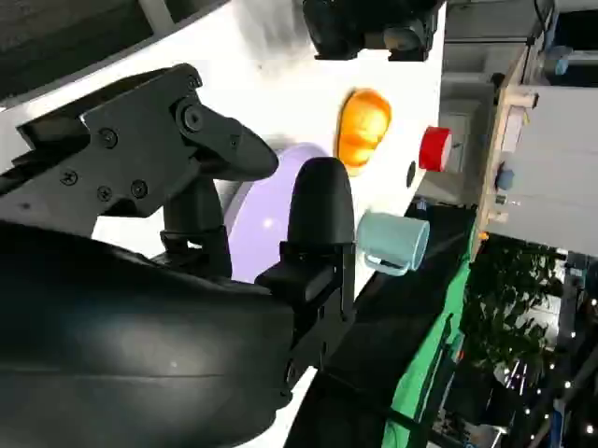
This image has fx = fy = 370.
orange blob visible: Yes.
